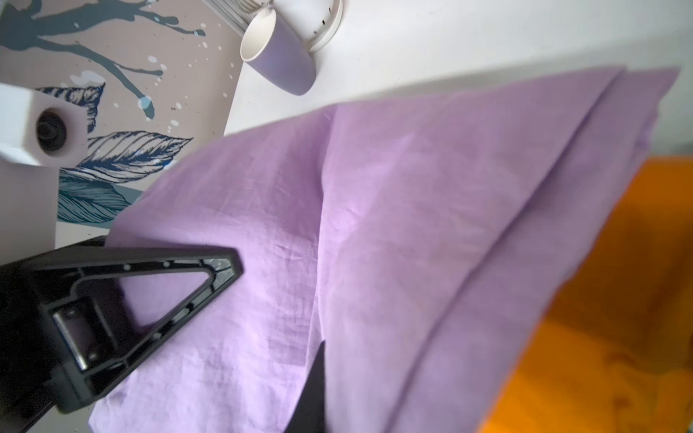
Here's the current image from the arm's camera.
depth of point (65, 66)
[cm] Just the number. 40.7
depth of point (220, 90)
[cm] Just the number. 60.6
depth of point (138, 112)
[cm] Just the number. 48.8
depth of point (602, 47)
[cm] Just the number. 22.0
depth of point (279, 268)
[cm] Just the number. 13.4
depth of point (119, 62)
[cm] Just the number. 45.7
Estimate how far from the lens point (564, 51) is. [cm] Just the number. 23.5
